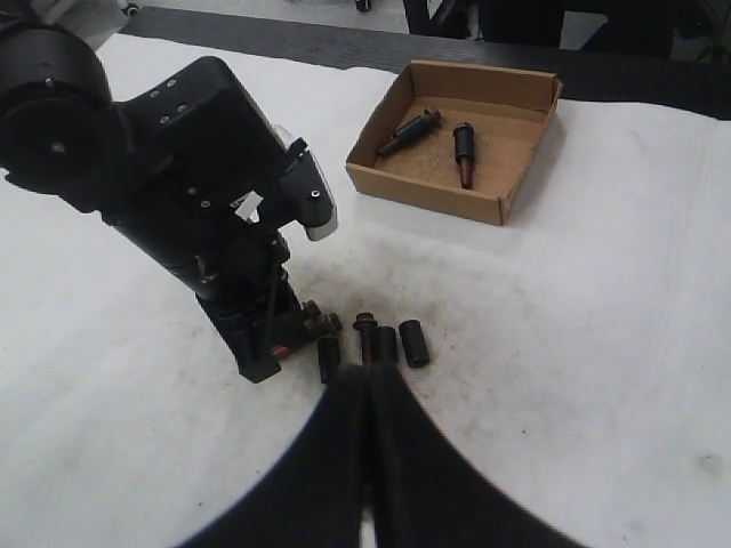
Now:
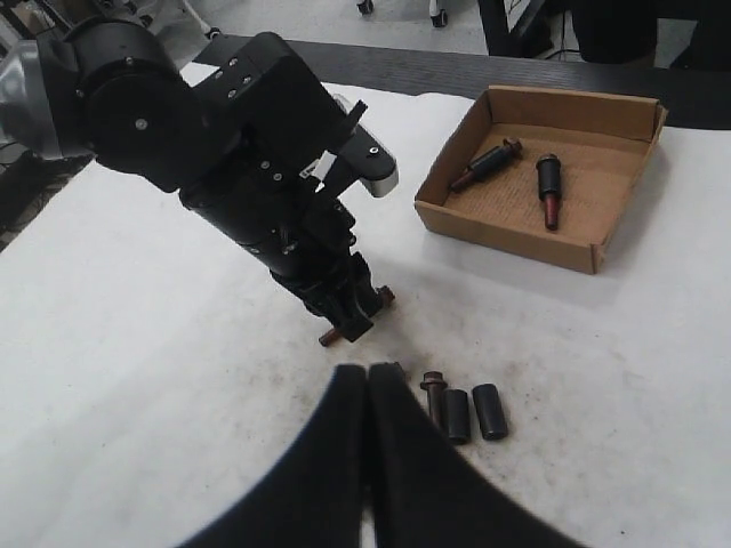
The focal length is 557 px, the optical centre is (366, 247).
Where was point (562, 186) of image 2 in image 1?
[475, 151]
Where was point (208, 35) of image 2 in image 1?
[125, 11]
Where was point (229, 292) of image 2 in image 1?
hidden
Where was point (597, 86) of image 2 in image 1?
[506, 63]
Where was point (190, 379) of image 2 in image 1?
[132, 335]
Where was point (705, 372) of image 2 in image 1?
[590, 301]
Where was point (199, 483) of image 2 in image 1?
[146, 427]
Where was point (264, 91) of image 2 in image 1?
moved
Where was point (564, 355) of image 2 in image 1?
[477, 294]
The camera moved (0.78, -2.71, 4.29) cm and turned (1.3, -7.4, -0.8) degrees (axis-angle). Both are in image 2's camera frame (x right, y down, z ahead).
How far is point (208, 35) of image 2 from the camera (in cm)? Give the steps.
Same point in image 1: (125, 11)
Lens distortion: small
With the camera's turn undone = (125, 11) rotated by (-1.3, 7.4, 0.8) degrees = (211, 33)
Shift in x = 211 - 208 = 3 px, too small to triangulate
Depth by eye ≈ 248.1 cm
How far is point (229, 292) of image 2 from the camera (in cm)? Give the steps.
Same point in image 1: hidden, so can't triangulate
Depth by eye ≈ 55.0 cm
